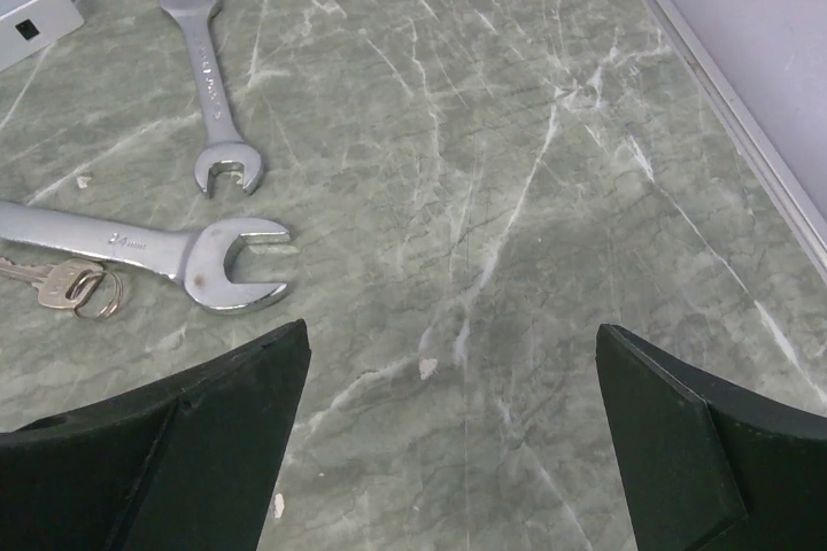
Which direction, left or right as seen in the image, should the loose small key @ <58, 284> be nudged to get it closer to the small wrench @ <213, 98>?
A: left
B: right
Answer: B
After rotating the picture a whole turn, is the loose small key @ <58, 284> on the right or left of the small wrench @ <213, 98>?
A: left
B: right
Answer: A
